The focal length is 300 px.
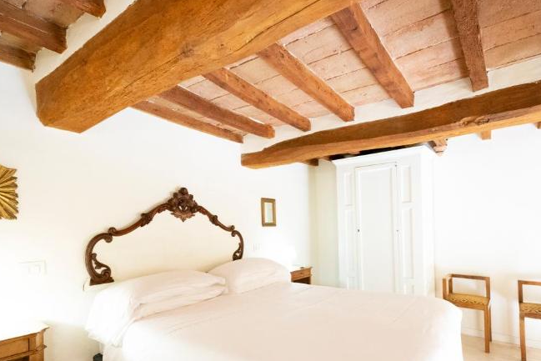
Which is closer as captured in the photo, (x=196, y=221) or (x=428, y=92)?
(x=428, y=92)

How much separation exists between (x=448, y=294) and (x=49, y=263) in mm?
3718

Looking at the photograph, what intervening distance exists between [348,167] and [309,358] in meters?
3.06

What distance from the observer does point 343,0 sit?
1.05 m

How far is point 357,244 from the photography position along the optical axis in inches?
151

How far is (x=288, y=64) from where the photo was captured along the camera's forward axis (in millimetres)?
1989

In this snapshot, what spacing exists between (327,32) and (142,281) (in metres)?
2.00

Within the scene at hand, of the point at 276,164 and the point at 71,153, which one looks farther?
the point at 276,164

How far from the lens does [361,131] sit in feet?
9.10

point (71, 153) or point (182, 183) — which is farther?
point (182, 183)

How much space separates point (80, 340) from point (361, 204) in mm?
3220

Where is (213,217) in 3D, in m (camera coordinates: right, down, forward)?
(-0.59, 0.42, 3.16)

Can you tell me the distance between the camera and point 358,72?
7.20 feet

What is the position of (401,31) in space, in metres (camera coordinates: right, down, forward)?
(0.74, -0.81, 1.75)

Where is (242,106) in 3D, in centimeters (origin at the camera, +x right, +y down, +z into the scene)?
(-24, -65, 284)

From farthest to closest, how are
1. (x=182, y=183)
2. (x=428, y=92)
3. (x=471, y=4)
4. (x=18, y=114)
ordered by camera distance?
(x=182, y=183)
(x=428, y=92)
(x=18, y=114)
(x=471, y=4)

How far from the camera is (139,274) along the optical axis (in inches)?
97.3

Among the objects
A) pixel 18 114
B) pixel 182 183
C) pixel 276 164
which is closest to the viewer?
pixel 18 114

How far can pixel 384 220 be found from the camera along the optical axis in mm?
3657

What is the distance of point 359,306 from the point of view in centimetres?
203

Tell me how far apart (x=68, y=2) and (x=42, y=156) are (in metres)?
1.09

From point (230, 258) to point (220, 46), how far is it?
8.18 ft

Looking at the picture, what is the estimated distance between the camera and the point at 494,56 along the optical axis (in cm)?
200
